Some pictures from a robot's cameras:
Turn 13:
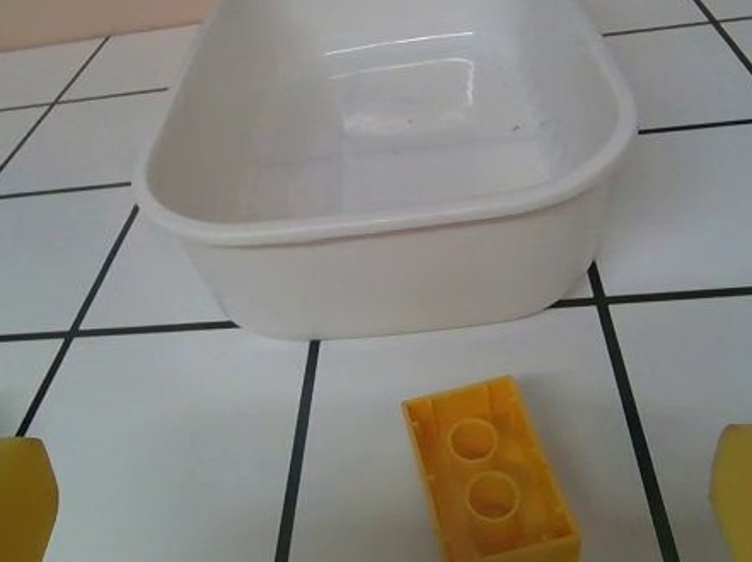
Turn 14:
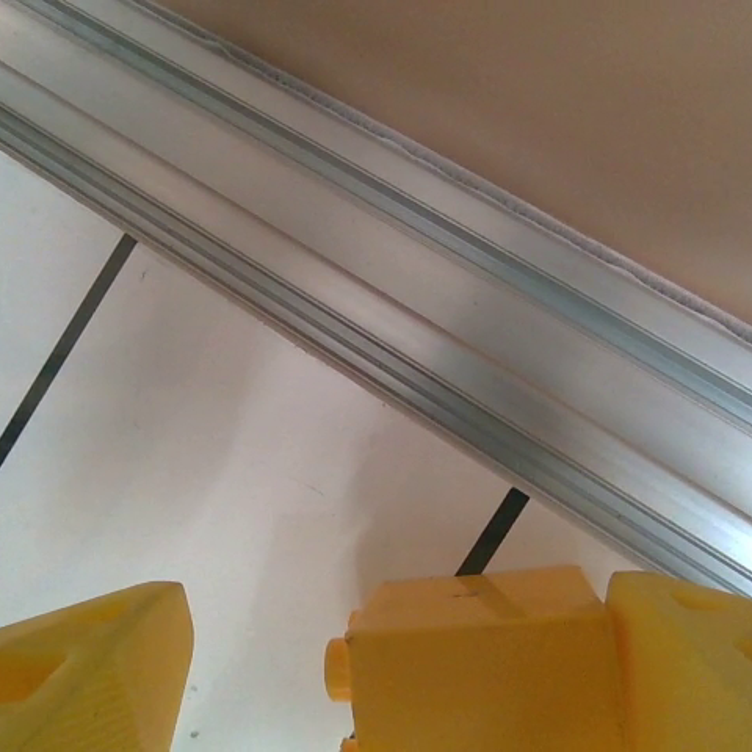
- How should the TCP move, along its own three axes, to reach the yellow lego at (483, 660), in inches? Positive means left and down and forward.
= -0.5, 0.1, -0.2
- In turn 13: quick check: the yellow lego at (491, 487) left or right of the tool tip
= right
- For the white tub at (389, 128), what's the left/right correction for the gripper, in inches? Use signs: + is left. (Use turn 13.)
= -0.4
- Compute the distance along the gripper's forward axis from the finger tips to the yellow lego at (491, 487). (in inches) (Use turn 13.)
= 2.0
